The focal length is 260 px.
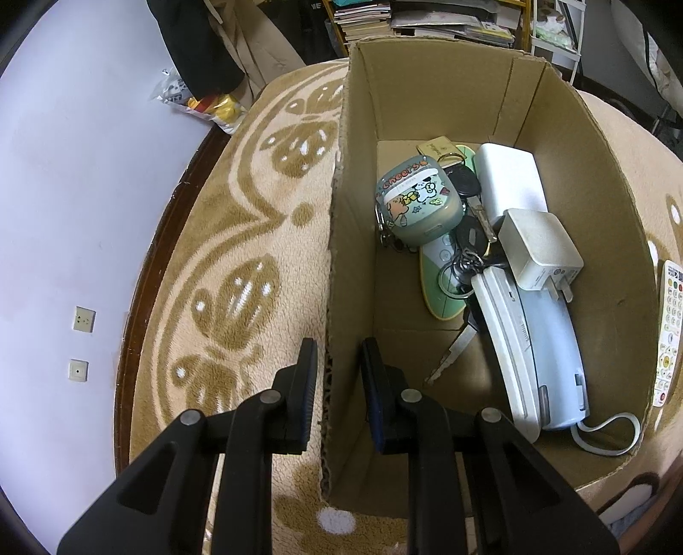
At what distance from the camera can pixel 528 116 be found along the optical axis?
143 mm

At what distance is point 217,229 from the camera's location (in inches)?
10.92

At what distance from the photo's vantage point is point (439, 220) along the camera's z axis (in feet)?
0.501

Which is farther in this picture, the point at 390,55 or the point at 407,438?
the point at 390,55

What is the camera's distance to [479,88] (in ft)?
0.451

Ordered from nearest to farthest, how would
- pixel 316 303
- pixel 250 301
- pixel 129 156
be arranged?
pixel 316 303
pixel 250 301
pixel 129 156

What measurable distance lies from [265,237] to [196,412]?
0.658 ft

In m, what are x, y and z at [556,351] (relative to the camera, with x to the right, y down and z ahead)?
(0.126, 0.042, 0.109)

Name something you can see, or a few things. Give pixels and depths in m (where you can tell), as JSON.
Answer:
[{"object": "power strip", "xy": [534, 354], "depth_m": 0.121}, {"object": "white power bank", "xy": [510, 179], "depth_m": 0.149}, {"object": "cartoon-printed case", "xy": [416, 201], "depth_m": 0.156}, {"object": "white remote", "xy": [668, 333]}, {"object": "white charger plug", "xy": [540, 250], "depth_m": 0.114}, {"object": "cardboard box", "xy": [568, 141]}]

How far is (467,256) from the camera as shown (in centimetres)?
15.6

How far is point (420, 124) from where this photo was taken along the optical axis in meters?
0.190

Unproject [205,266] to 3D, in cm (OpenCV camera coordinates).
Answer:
(-14.5, -1.4, 26.6)

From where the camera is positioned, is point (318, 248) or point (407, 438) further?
point (318, 248)

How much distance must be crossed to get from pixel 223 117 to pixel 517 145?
3.348 feet

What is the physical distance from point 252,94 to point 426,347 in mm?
1033

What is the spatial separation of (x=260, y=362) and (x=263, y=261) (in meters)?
0.092

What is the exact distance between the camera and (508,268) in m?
0.145

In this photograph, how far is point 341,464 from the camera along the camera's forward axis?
0.275 feet
